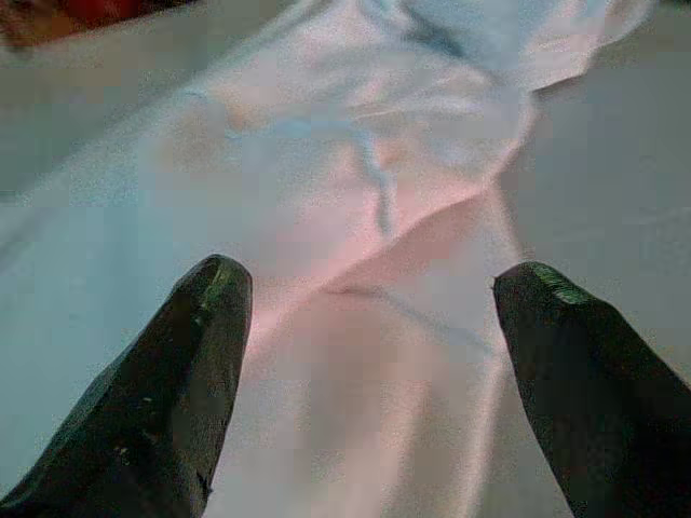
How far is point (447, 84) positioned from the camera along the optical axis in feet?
1.02

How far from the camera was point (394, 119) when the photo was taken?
26.4cm

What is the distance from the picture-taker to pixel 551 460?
0.257 ft

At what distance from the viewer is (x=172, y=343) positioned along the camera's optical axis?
0.219ft

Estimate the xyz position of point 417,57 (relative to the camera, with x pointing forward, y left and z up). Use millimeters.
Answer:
(339, -56, 154)

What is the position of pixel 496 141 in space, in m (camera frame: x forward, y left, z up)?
(0.257, -0.089, 0.067)

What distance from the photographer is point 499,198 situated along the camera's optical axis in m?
0.22

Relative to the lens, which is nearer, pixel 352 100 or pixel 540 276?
pixel 540 276

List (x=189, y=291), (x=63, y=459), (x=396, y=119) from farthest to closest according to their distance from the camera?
1. (x=396, y=119)
2. (x=189, y=291)
3. (x=63, y=459)

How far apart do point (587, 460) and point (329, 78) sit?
11.38 inches

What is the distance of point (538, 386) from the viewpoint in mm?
82

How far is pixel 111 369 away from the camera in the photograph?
0.214 feet

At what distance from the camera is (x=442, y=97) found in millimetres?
295

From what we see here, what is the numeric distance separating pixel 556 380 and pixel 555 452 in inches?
0.51

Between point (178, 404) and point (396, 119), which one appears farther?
point (396, 119)

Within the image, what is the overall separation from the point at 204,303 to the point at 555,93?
1.047ft

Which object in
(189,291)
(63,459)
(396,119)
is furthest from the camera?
(396,119)

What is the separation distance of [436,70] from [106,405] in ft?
1.07

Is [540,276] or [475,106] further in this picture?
[475,106]

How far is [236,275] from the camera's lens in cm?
9.2

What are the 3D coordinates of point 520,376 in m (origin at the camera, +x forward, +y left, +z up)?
(0.090, -0.036, -0.025)

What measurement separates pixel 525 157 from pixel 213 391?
0.23m
